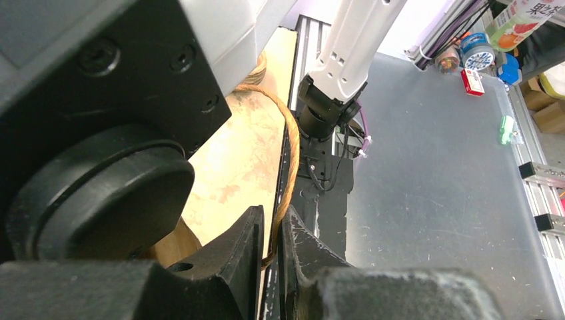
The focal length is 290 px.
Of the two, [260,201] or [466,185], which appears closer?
[260,201]

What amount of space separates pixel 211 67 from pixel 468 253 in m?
0.56

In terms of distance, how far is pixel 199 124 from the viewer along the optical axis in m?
0.08

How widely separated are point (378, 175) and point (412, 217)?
91 mm

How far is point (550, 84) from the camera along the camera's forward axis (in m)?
2.04

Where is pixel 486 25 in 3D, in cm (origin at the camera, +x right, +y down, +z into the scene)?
(60.4, -41.7, 85.7)

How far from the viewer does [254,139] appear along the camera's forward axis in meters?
0.48

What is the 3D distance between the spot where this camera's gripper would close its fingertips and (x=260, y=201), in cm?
29.6

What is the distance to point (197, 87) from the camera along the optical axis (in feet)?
0.23

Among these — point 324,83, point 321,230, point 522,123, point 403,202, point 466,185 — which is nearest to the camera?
point 324,83

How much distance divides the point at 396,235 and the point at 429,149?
0.681ft

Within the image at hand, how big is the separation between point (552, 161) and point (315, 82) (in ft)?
2.12

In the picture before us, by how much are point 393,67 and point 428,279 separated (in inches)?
27.67

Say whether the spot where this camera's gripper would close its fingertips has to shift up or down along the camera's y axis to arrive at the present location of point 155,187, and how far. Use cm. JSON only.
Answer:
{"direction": "up", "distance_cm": 2.0}

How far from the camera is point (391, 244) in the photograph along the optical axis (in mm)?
456

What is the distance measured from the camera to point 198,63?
0.06 meters

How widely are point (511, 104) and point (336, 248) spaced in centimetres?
63.1

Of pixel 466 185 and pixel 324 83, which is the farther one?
pixel 466 185

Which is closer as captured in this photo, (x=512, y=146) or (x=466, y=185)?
(x=466, y=185)

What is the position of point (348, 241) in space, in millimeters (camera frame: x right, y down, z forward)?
(95, 121, 440)

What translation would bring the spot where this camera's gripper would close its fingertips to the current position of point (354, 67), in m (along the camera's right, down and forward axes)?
(0.081, -0.128, 0.161)

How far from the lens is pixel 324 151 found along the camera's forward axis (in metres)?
0.49

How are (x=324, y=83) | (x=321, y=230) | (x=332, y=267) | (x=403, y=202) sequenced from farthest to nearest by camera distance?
(x=403, y=202)
(x=321, y=230)
(x=324, y=83)
(x=332, y=267)

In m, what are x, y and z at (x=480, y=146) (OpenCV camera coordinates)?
(0.417, -0.035, 0.612)

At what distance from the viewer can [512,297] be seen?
0.47 meters

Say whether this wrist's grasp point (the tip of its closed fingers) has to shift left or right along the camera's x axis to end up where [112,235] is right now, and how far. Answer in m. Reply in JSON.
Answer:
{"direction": "left", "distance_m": 0.025}

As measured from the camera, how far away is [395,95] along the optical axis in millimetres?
613
